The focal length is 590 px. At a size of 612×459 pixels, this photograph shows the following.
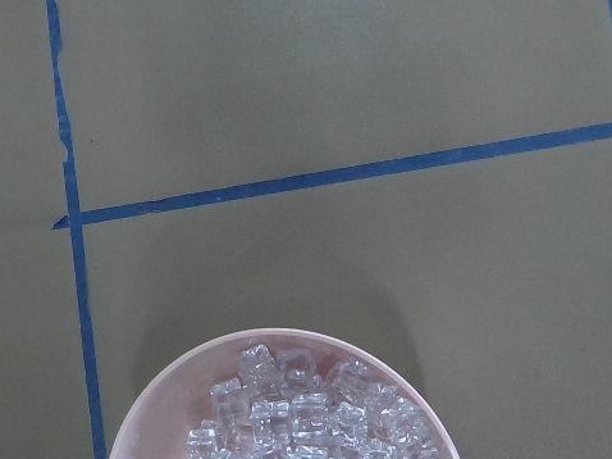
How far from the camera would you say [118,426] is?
1.435ft

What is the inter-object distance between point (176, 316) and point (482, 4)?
1.024 feet

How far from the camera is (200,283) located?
0.433 m

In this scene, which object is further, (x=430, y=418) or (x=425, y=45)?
(x=425, y=45)

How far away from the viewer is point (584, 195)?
408 millimetres

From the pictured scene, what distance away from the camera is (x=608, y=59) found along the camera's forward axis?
1.338 feet

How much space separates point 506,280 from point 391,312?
80 millimetres

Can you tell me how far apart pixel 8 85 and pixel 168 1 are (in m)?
0.145

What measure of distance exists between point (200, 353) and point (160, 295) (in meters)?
0.114

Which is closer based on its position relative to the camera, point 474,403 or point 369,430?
point 369,430

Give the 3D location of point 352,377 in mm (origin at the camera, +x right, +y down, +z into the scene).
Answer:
(29, 92, 376)

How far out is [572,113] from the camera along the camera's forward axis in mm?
409

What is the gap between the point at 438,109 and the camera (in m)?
0.419

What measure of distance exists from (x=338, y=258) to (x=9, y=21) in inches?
12.70

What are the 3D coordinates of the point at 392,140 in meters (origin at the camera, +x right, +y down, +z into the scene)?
(0.061, -0.063, 0.421)

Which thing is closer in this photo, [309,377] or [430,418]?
[430,418]

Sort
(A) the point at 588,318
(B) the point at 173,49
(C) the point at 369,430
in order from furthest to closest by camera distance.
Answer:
(B) the point at 173,49 → (A) the point at 588,318 → (C) the point at 369,430

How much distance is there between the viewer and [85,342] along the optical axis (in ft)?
1.450

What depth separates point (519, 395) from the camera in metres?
0.410

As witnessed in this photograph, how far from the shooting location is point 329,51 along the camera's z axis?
427 mm

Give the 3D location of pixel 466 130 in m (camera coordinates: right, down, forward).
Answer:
(0.111, -0.069, 0.416)

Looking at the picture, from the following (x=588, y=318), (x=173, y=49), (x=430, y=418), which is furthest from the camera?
(x=173, y=49)

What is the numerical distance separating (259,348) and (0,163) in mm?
258
